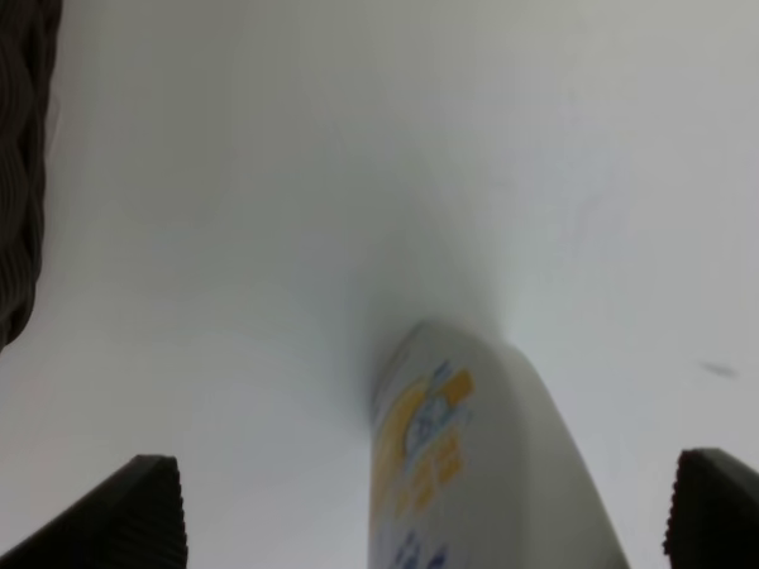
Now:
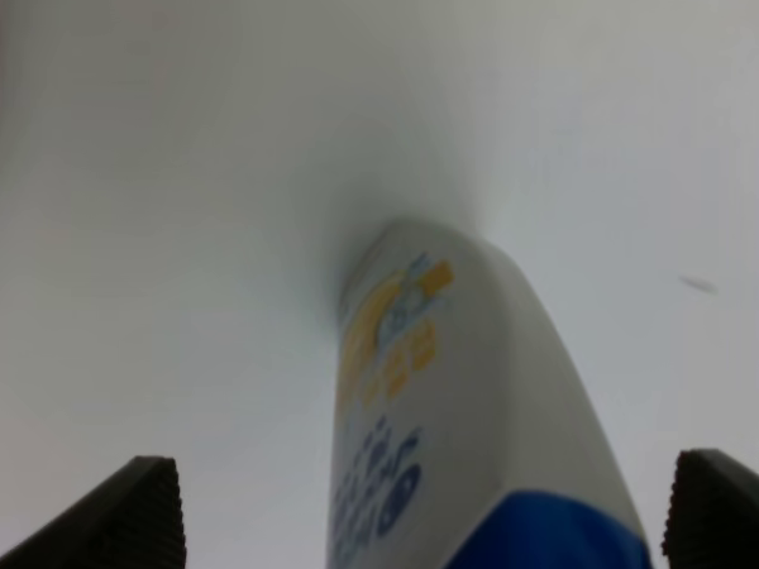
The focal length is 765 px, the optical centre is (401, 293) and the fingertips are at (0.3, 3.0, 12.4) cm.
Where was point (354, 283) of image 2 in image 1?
[384, 384]
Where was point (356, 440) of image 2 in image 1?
[388, 552]
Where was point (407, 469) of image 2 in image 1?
out of view
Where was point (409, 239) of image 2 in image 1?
[433, 344]
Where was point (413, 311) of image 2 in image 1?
[437, 421]
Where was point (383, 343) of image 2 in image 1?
[411, 452]
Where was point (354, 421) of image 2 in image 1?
[387, 532]
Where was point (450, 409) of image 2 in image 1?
[474, 526]
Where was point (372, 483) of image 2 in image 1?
out of view
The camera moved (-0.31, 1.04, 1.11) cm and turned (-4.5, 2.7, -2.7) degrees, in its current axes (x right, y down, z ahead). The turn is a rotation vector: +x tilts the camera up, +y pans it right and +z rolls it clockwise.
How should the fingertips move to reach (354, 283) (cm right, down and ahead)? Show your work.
Match in image 1: (384, 384)
Lens distortion: small
Corrected for the turn = (384, 384) rotated by (4.5, -2.7, 2.7) degrees = (345, 322)
Shift in y = 322 - 283 = 39 px
Pixels from centre = 322 - 293 = 29 px
Depth = (focal length * move down - pixels from centre * move ahead) / shift = (765 * 1.04 - 29 * 1.11) / 39 = (795.6 - 32.19) / 39 = 763.41 / 39 = 19.6 cm
Right of the camera = (x - centre x) * depth / focal length = (354 - 401) * 19.6 / 765 = -1.2 cm
Down from the camera = (y - centre y) * depth / focal length = (283 - 293) * 19.6 / 765 = -0.3 cm
Offset = (right, down, depth) - fingertips = (-1.2, -0.3, 19.6) - (0.3, 3.0, 12.4) = (-1.5, -3.3, 7.2) cm
If I closed now, would that point be between the fingertips? no
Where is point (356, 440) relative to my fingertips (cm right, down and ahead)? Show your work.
Match in image 1: (388, 552)
Lens distortion: small
Corrected for the turn = (388, 552) rotated by (4.5, -2.7, 2.7) degrees = (342, 485)
Shift in y = 485 - 440 = 45 px
Pixels from centre = 485 - 293 = 192 px
Depth = (focal length * move down - pixels from centre * move ahead) / shift = (765 * 1.04 - 192 * 1.11) / 45 = (795.6 - 213.12) / 45 = 582.48 / 45 = 12.9 cm
Right of the camera = (x - centre x) * depth / focal length = (356 - 401) * 12.9 / 765 = -0.8 cm
Down from the camera = (y - centre y) * depth / focal length = (440 - 293) * 12.9 / 765 = 2.5 cm
Offset = (right, down, depth) - fingertips = (-0.8, 2.5, 12.9) - (0.3, 3.0, 12.4) = (-1.1, -0.5, 0.5) cm
If I closed now, would that point be between the fingertips? maybe
